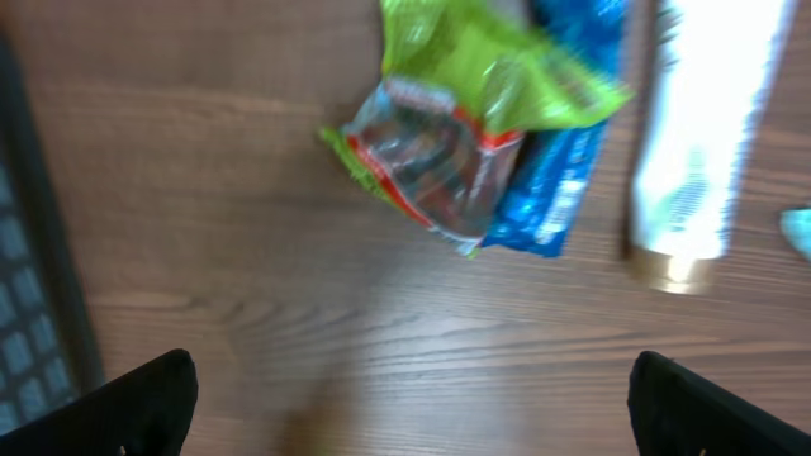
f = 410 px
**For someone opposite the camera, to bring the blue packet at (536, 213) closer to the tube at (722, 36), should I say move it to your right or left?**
Left

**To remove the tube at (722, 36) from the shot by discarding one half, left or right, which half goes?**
Right

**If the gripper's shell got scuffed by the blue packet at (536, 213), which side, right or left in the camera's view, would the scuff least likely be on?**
Left

